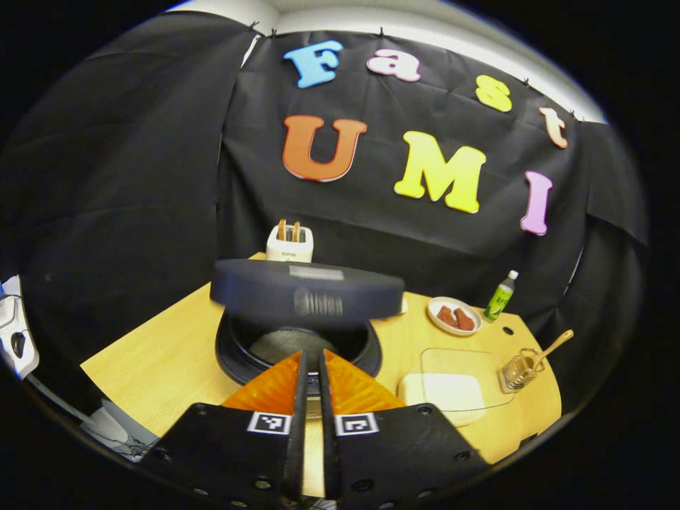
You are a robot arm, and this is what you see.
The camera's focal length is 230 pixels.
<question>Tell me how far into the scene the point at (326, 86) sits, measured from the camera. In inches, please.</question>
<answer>25.7 in</answer>
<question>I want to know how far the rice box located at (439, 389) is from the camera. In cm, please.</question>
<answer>32.0 cm</answer>
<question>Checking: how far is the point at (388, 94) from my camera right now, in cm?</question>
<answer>63.7 cm</answer>
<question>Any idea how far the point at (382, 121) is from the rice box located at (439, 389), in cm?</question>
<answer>91.2 cm</answer>
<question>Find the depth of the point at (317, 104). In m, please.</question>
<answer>0.685 m</answer>
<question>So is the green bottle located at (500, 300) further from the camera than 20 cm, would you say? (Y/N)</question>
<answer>Y</answer>
